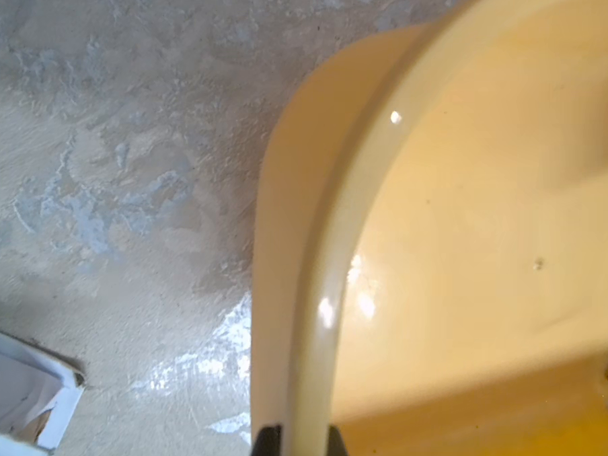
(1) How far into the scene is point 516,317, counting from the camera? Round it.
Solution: 19 cm
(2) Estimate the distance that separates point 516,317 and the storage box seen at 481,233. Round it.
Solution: 4 cm
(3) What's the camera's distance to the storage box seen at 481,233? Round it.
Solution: 17 cm
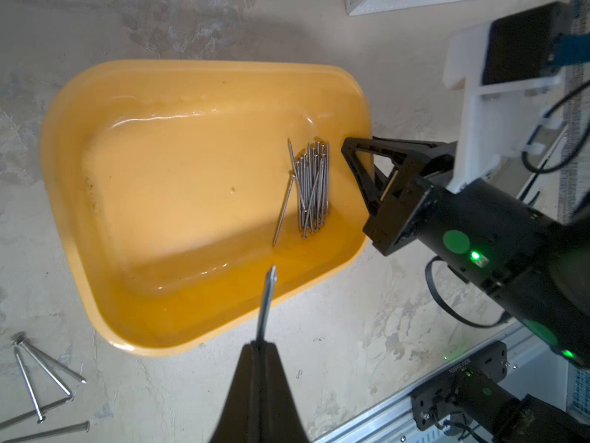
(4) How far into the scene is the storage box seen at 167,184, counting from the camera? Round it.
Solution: 22 cm
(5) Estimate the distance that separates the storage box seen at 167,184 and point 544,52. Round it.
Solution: 26 cm
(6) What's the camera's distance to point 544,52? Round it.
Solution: 14 cm
